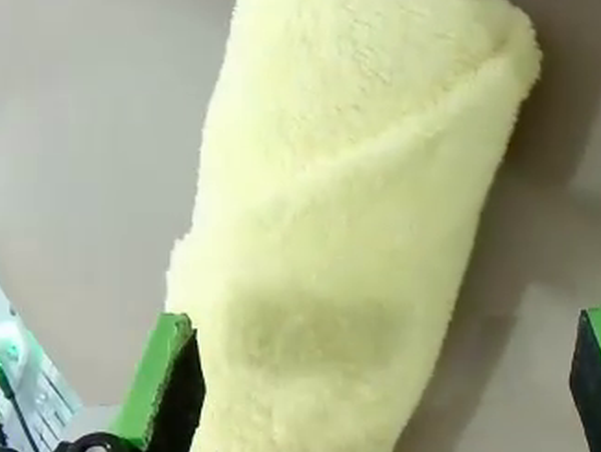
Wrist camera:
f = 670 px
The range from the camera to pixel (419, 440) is 8 in.
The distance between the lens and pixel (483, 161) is 6 in.
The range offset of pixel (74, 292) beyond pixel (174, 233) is 2 in.
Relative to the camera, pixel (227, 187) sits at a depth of 6 in.
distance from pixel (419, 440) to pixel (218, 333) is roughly 3 in
